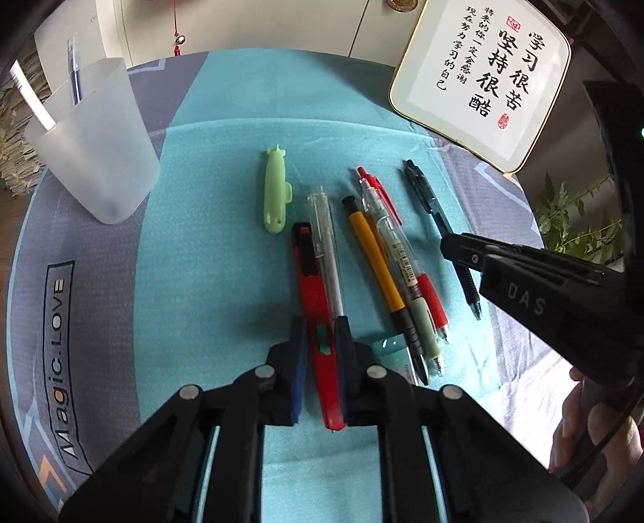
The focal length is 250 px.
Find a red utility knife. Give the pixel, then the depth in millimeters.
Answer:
(316,297), 135 millimeters

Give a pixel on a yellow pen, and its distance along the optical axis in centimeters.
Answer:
[374, 257], 15.2 centimeters

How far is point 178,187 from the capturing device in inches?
5.75

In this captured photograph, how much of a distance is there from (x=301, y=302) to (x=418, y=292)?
0.073 m

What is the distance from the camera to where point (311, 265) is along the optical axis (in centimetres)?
13.9

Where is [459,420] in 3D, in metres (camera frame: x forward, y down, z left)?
(0.051, 0.044, -0.038)

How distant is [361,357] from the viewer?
88mm

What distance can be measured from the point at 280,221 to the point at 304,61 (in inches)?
9.77

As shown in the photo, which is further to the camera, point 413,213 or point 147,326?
point 413,213

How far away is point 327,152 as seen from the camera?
0.592 feet

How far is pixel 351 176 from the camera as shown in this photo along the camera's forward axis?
0.178 metres

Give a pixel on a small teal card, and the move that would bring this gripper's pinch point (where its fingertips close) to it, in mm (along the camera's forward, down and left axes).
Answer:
(388, 348), offset (1, 14, -37)

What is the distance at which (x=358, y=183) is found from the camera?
0.580 ft

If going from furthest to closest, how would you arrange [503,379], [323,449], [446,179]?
1. [446,179]
2. [503,379]
3. [323,449]

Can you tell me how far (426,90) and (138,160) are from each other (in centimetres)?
26.6

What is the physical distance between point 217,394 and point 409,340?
0.365ft

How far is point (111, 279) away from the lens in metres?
0.115

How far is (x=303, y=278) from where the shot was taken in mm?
138

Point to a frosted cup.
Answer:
(96,148)

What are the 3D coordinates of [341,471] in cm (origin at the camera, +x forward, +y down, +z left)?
(10.7, 12.3, -1.0)

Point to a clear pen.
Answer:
(326,250)

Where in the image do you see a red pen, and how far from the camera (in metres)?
(426,285), 0.149 metres

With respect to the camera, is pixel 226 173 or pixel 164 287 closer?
pixel 164 287
